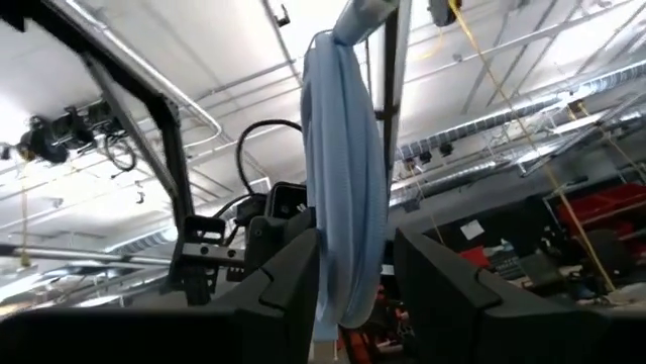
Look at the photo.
Prompt: Guess how far pixel column 104, row 72 is from the lens. Roughly is fine.
Response: 55 cm

Prompt: Who's closer to the camera, pixel column 253, row 27 or pixel column 590, row 106?
Response: pixel column 253, row 27

Prompt: Give me the depth of pixel column 283, row 17. Roughly is fine.
Response: 256 cm

Prompt: Let me know the depth of pixel column 358, row 205. Roughly is fine.
Response: 11 cm

Prompt: Tell me how far it is between pixel column 567, row 147 and pixel column 283, row 17. Roughly is fine.
Response: 478 cm

